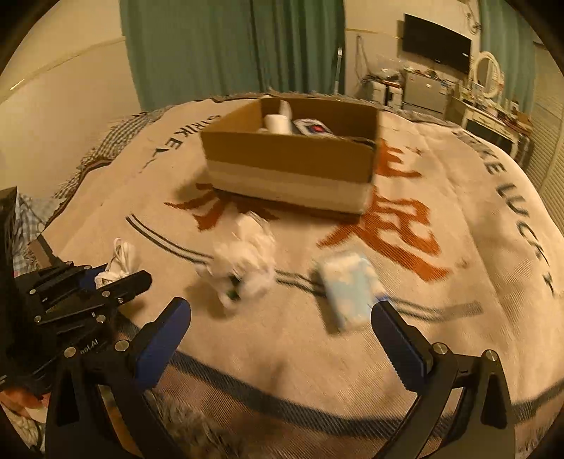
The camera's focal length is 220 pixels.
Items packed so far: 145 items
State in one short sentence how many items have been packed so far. 145 items have been packed so far.
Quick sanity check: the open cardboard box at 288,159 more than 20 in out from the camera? no
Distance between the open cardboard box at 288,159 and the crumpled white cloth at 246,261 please about 4.8 in
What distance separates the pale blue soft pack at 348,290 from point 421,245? about 4.9 in
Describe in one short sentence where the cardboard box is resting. The cardboard box is on the patterned blanket on the bed.
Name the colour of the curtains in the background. grey-green
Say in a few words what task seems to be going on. putting items into a box
